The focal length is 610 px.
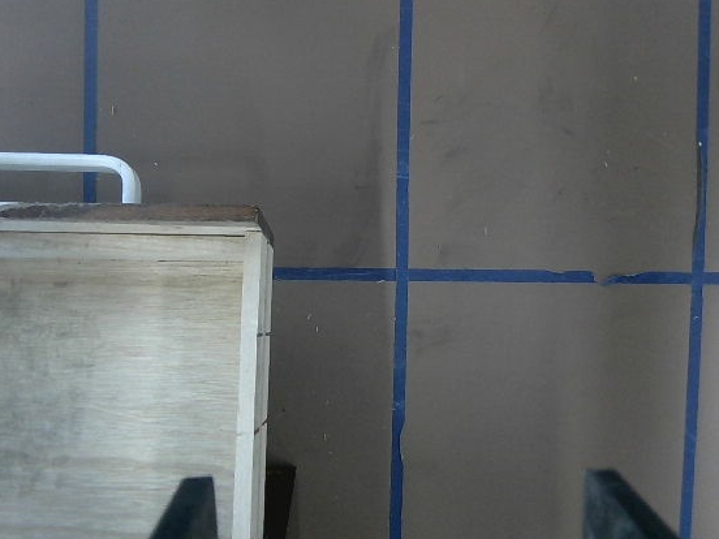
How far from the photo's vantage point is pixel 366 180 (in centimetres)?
47.3

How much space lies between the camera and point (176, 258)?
36.7 centimetres

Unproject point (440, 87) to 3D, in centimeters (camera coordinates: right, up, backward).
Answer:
(6.3, 14.2, -47.2)

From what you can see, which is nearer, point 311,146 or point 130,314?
point 130,314

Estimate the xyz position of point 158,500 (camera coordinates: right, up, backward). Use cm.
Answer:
(-11.9, -13.7, -35.5)

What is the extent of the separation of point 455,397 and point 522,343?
6.9cm

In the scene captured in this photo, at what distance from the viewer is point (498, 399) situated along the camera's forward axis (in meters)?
0.486

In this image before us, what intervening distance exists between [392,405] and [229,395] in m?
0.161

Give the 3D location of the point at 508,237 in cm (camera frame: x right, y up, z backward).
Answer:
(11.8, 2.5, -48.0)

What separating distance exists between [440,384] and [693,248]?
0.753ft

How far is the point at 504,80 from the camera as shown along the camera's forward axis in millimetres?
473

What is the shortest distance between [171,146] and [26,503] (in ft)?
0.868

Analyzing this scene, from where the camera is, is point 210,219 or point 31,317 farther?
point 31,317

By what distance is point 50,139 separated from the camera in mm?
462

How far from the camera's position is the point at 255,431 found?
322 mm

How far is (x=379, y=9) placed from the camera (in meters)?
0.467

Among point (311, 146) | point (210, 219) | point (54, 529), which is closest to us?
point (210, 219)

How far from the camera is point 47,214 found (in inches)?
12.13

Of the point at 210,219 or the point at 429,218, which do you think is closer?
the point at 210,219

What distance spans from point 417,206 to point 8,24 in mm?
344

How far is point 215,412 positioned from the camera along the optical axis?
36.3 cm

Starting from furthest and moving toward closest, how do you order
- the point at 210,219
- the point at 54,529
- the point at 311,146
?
1. the point at 311,146
2. the point at 54,529
3. the point at 210,219

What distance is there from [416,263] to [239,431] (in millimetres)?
215
